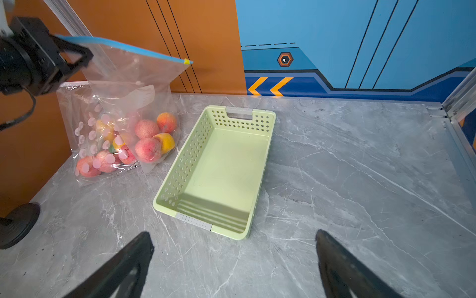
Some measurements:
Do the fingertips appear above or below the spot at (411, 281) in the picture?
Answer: above
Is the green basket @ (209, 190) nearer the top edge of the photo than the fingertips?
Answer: yes
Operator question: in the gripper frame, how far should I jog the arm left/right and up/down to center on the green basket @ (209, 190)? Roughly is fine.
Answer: left: 6 cm / down: 20 cm
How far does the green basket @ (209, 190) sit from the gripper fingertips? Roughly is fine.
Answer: 35 cm
